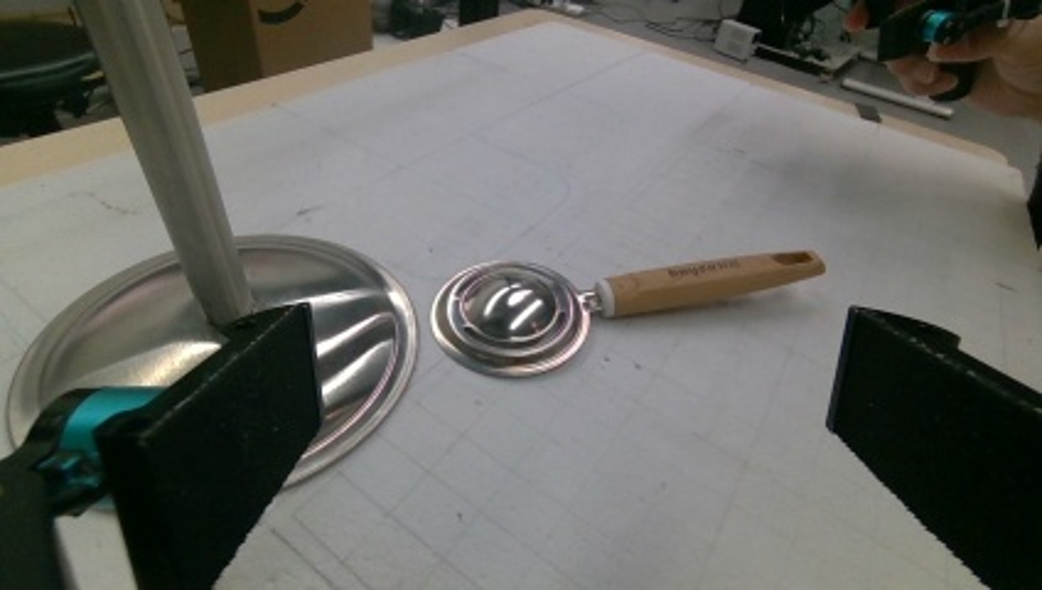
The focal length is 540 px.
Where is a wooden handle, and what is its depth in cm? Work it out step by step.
Location: (696, 283)
Opposite edges: (707, 260), (713, 299)
Size in the image = √((713 − 707)² + (299 − 260)²) = 39 px
True size ≈ 2.0 cm
Distance from the camera = focal length × true size ÷ size in the image = 540 × 2.0 ÷ 39 = 27.7 cm
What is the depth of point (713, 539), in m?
0.186
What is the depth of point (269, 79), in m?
0.427
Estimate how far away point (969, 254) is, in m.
0.357
